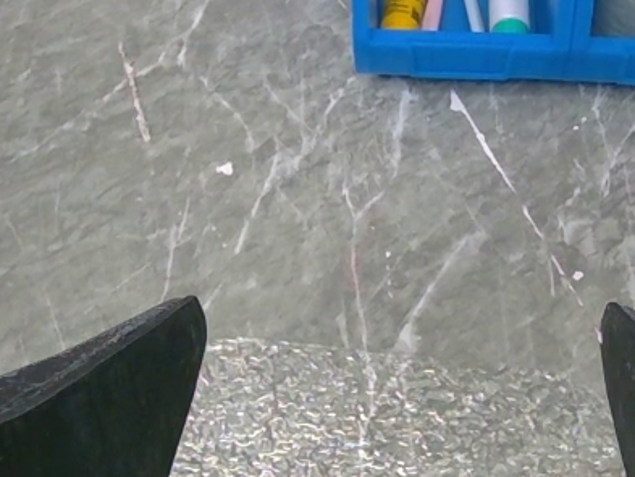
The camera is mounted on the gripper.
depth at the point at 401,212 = 48.5 centimeters
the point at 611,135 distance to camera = 49.2 centimeters
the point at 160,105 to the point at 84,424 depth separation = 44.9 centimeters
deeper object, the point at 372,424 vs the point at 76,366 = The point at 372,424
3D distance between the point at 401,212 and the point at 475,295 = 8.0 centimeters
